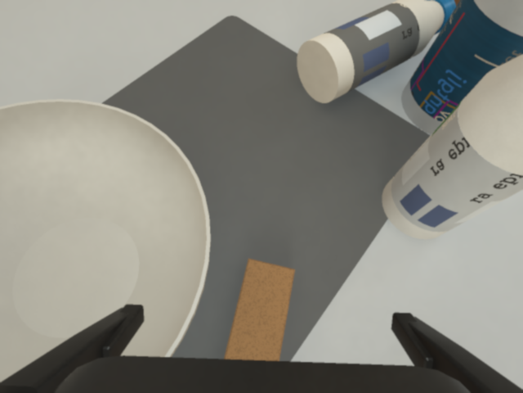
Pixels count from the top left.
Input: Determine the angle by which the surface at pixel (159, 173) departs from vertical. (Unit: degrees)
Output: 38
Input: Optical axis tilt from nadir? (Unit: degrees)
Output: 26
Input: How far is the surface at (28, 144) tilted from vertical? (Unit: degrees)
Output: 31
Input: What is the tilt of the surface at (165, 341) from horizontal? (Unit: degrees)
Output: 57
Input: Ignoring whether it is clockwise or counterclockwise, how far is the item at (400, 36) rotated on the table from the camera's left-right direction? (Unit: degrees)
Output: 35
